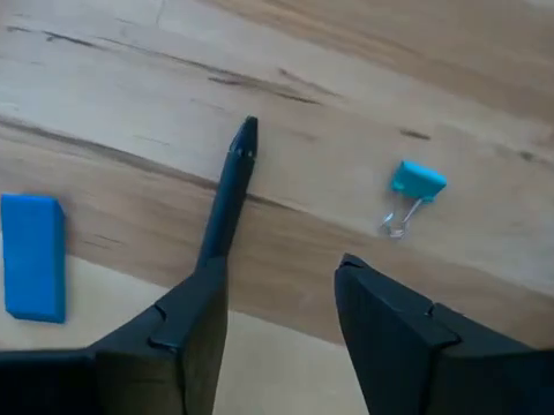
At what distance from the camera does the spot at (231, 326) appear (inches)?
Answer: roughly 5.5in
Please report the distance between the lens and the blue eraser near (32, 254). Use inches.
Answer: roughly 5.1in
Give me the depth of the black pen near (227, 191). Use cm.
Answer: roughly 12.4cm
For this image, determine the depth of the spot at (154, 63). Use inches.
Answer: roughly 4.8in
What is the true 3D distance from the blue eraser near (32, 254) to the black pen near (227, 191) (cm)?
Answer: roughly 7.5cm
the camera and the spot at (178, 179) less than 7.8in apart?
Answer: yes
